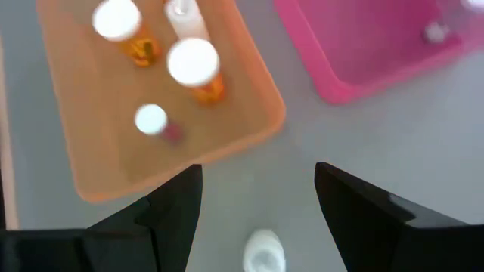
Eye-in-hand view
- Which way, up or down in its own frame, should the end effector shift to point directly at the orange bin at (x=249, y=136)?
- Move down.
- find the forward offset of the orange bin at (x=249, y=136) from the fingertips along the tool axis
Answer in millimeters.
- I'd say 152 millimeters.
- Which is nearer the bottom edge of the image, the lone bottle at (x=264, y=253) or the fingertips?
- The lone bottle at (x=264, y=253) is nearer the bottom of the image than the fingertips.
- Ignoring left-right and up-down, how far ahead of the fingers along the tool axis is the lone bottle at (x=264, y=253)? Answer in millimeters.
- The lone bottle at (x=264, y=253): 46 millimeters.
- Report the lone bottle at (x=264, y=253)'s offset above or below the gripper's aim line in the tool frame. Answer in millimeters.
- It's 95 millimeters down in the gripper's frame.
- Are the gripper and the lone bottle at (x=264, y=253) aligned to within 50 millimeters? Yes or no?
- No.
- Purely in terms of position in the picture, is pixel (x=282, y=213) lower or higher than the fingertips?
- In the picture, pixel (x=282, y=213) appears lower than the fingertips.
